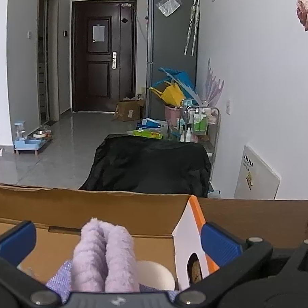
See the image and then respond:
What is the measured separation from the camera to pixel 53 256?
281mm

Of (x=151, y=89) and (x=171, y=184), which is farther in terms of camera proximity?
(x=151, y=89)

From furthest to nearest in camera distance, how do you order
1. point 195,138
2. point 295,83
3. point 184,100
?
point 184,100 → point 195,138 → point 295,83

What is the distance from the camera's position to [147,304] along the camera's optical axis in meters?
0.053

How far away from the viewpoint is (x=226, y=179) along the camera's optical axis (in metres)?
1.635

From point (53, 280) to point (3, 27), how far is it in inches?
107.86

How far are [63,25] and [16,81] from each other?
185.6 centimetres

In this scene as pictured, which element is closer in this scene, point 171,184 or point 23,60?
point 171,184

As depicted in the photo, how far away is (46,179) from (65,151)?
2.247 ft

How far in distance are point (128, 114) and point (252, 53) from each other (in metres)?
3.030

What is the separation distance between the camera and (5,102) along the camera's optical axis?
2360mm

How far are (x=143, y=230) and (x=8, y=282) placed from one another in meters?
0.289

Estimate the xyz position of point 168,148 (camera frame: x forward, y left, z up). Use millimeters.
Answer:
(1086, -60, 22)

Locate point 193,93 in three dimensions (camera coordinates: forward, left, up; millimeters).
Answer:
(2137, -351, 524)

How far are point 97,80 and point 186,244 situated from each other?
456.4 centimetres

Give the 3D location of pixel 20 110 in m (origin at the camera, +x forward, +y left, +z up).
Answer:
(2.701, 1.571, 0.535)

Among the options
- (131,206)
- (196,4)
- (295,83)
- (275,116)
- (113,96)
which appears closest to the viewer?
(131,206)

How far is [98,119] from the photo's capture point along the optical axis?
4147mm

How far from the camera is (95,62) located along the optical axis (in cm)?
435.4

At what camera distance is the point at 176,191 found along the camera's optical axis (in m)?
1.090

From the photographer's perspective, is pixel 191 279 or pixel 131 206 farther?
pixel 131 206

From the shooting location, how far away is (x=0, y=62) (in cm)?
218.4

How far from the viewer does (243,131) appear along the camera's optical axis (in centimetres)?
141.0
